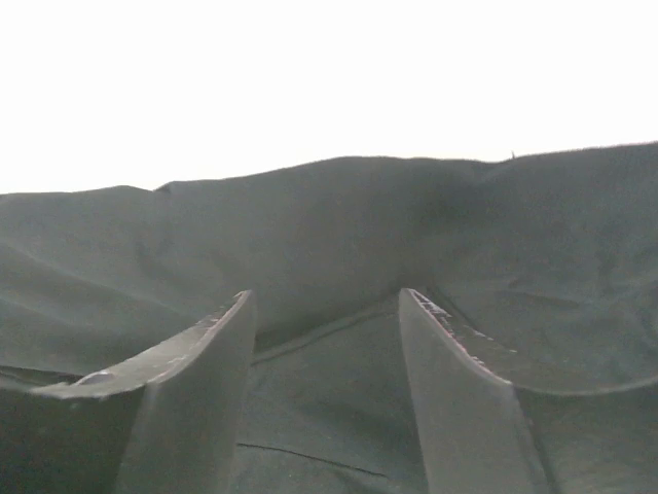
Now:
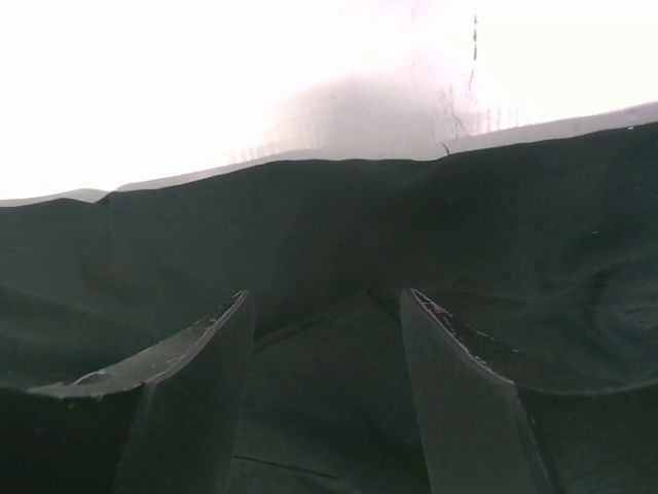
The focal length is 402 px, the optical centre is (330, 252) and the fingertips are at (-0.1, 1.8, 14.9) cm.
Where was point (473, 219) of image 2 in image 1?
[536, 221]
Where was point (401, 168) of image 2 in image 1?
[468, 167]
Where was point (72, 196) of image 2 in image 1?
[133, 184]
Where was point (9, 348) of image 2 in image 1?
[53, 331]
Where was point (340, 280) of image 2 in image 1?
[398, 276]
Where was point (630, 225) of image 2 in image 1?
out of view
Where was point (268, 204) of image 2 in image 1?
[333, 198]
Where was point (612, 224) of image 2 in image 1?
out of view
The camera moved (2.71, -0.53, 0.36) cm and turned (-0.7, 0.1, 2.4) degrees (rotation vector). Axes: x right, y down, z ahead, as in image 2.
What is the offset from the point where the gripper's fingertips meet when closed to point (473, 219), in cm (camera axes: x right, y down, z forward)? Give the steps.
Same point in image 1: (536, 221)
Lens distortion: small
Corrected for the turn = (536, 221) rotated by (0.7, -0.1, -2.4) degrees = (534, 207)
Shift in x = 534 − 473 = 61 px
Pixels from centre = 534 − 330 = 204 px
Depth = (focal length × move right − pixels from centre × move ahead) / shift = (402 × 2.71 − 204 × 0.36) / 61 = (1089.42 − 73.44) / 61 = 1015.98 / 61 = 16.7 cm
Right of the camera = (x − centre x) × depth / focal length = (473 − 330) × 16.7 / 402 = 5.9 cm
Down from the camera = (y − centre y) × depth / focal length = (219 − 252) × 16.7 / 402 = -1.4 cm
Offset = (right, down, depth) − fingertips = (5.9, -1.4, 16.7) − (-0.1, 1.8, 14.9) = (6.0, -3.2, 1.8) cm
Is that point where the fingertips would close? no
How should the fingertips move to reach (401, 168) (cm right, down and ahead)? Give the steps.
Same point in image 1: (468, 167)
Lens distortion: small
Corrected for the turn = (468, 167) rotated by (0.7, -0.1, -2.4) degrees = (464, 156)
Shift in x = 464 − 401 = 63 px
Pixels from centre = 464 − 330 = 134 px
Depth = (focal length × move right − pixels from centre × move ahead) / shift = (402 × 2.71 − 134 × 0.36) / 63 = (1089.42 − 48.24) / 63 = 1041.18 / 63 = 16.5 cm
Right of the camera = (x − centre x) × depth / focal length = (401 − 330) × 16.5 / 402 = 2.9 cm
Down from the camera = (y − centre y) × depth / focal length = (168 − 252) × 16.5 / 402 = -3.4 cm
Offset = (right, down, depth) − fingertips = (2.9, -3.4, 16.5) − (-0.1, 1.8, 14.9) = (3.0, -5.2, 1.6) cm
Is that point where the fingertips would close? no
